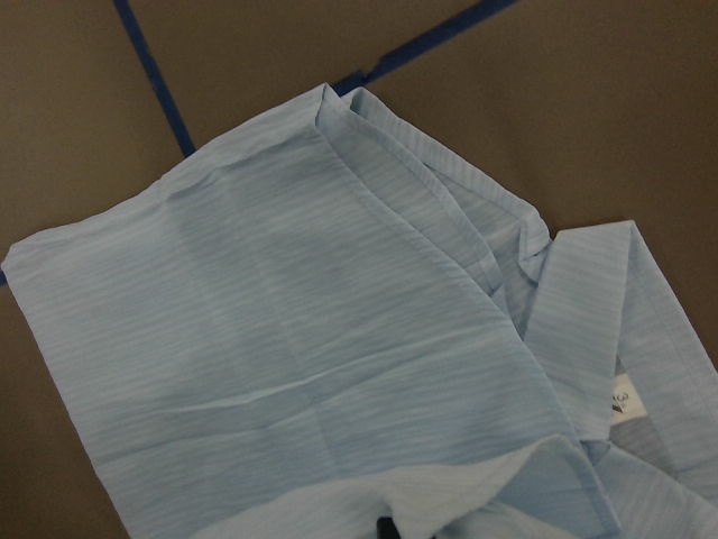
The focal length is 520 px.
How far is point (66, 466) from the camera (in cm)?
39.8
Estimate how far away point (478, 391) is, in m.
0.31
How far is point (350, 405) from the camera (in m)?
0.33
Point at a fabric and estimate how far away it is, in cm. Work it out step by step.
Location: (325, 313)
Endpoints: (24, 312), (682, 312)
Apparent size = 682 - 24 = 658 px
True size ~ 44.0 cm
Distance = focal length * true size / apparent size = 520 * 44.0 / 658 = 34.8 cm
